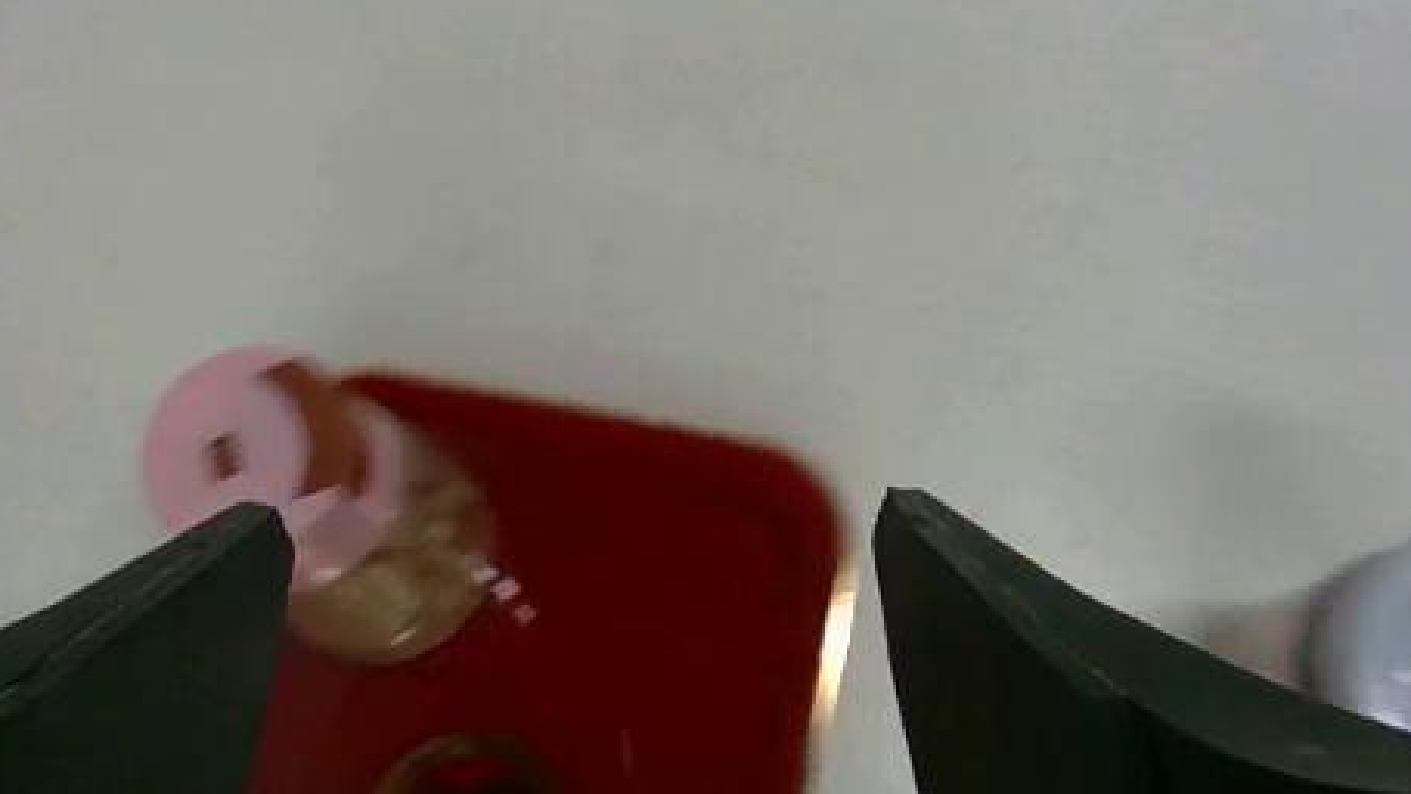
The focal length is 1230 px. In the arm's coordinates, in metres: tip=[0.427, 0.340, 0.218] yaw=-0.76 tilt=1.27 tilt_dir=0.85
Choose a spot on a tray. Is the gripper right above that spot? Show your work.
Tray: pixel (631, 668)
Where the gripper would land: (683, 715)
Gap right in the picture ≈ -0.015 m
Gap up in the picture ≈ 0.012 m
Picture right, in the arm's axes = (cos(yaw), sin(yaw)) = (cos(-0.76), sin(-0.76)) = (0.725, -0.689)
Picture up, in the arm's axes = (-sin(yaw), cos(yaw)) = (0.689, 0.725)
Move = gap right × picture right + gap up × picture up = -0.015 × (0.725, -0.689) + 0.012 × (0.689, 0.725) = (-0.003, 0.019) m
New position = tip + move = (0.427, 0.340) + (-0.003, 0.019) = (0.424, 0.359) m
Distance to move = √((-0.003)² + 0.019²) = 0.019 m
Lined up (within 0.02 m)? 0.019 < 0.02, so yes
